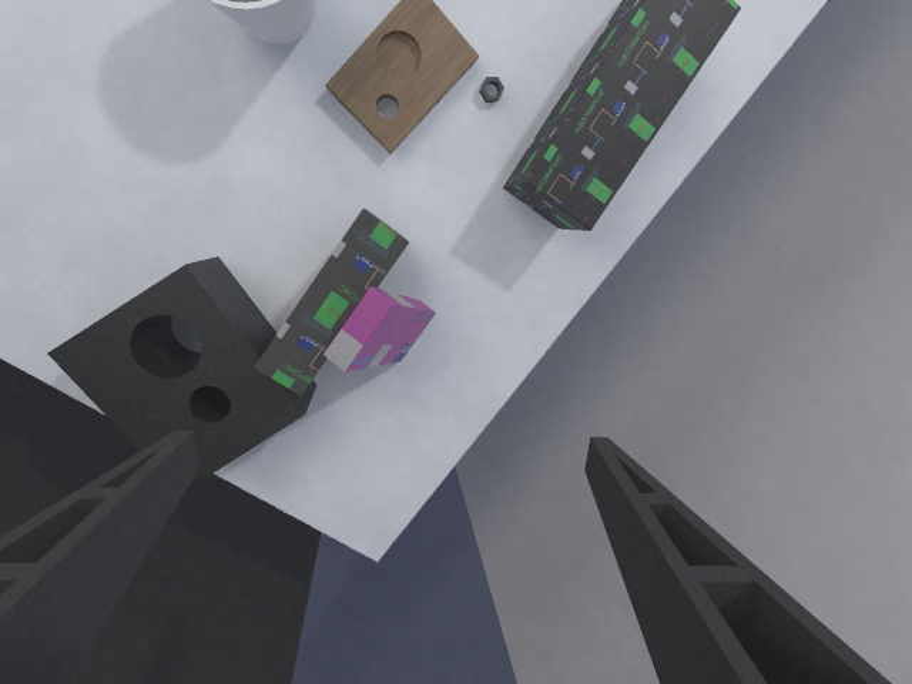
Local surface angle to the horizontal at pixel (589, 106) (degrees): 0
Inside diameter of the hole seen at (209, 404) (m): 0.028
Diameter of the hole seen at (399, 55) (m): 0.032
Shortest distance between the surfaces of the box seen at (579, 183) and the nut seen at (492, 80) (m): 0.041
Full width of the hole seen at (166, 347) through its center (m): 0.045
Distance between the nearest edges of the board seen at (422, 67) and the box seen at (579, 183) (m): 0.070
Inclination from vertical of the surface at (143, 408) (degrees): 90
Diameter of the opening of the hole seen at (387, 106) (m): 0.017
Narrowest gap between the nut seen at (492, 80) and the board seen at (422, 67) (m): 0.014
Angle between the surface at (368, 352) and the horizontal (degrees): 66
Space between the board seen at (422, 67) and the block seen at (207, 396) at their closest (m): 0.151
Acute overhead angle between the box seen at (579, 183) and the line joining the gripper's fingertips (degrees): 59
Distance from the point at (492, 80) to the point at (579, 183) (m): 0.111
